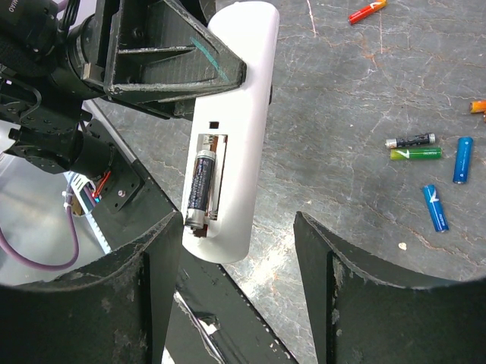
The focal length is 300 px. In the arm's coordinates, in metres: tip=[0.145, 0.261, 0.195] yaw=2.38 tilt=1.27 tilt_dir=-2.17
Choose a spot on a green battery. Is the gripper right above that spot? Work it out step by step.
Green battery: pixel (418, 153)
Going straight down, the gripper lands at: (240, 220)
Offset right in the picture ~ 0.104 m
Offset up in the picture ~ 0.087 m
Picture right, in the arm's axes = (cos(yaw), sin(yaw)) = (cos(2.38), sin(2.38)) = (-0.724, 0.690)
Picture up, in the arm's axes = (-sin(yaw), cos(yaw)) = (-0.690, -0.724)
Move = offset right * picture right + offset up * picture up = 0.104 * (-0.724, 0.690) + 0.087 * (-0.690, -0.724) = (-0.135, 0.009) m
Target = tip + move = (0.145, 0.261) + (-0.135, 0.009) = (0.010, 0.270) m
Distance to move = sqrt((-0.135)**2 + 0.009**2) = 0.135 m
Lined up (within 0.02 m)? 0.135 >= 0.02, so no
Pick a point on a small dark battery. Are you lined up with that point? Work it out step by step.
Small dark battery: pixel (427, 138)
Going straight down, the gripper lands at: (240, 220)
Offset right in the picture ~ 0.115 m
Offset up in the picture ~ 0.100 m
Picture right, in the arm's axes = (cos(yaw), sin(yaw)) = (cos(2.38), sin(2.38)) = (-0.724, 0.690)
Picture up, in the arm's axes = (-sin(yaw), cos(yaw)) = (-0.690, -0.724)
Move = offset right * picture right + offset up * picture up = 0.115 * (-0.724, 0.690) + 0.100 * (-0.690, -0.724) = (-0.152, 0.007) m
Target = tip + move = (0.145, 0.261) + (-0.152, 0.007) = (-0.007, 0.268) m
Distance to move = sqrt((-0.152)**2 + 0.007**2) = 0.152 m
Lined up (within 0.02 m)? 0.152 >= 0.02, so no
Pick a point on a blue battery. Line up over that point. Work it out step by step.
Blue battery: pixel (430, 195)
Going straight down, the gripper lands at: (240, 220)
Offset right in the picture ~ 0.106 m
Offset up in the picture ~ 0.045 m
Picture right, in the arm's axes = (cos(yaw), sin(yaw)) = (cos(2.38), sin(2.38)) = (-0.724, 0.690)
Picture up, in the arm's axes = (-sin(yaw), cos(yaw)) = (-0.690, -0.724)
Move = offset right * picture right + offset up * picture up = 0.106 * (-0.724, 0.690) + 0.045 * (-0.690, -0.724) = (-0.108, 0.041) m
Target = tip + move = (0.145, 0.261) + (-0.108, 0.041) = (0.037, 0.302) m
Distance to move = sqrt((-0.108)**2 + 0.041**2) = 0.116 m
Already lined up (within 0.02 m)? 0.116 >= 0.02, so no
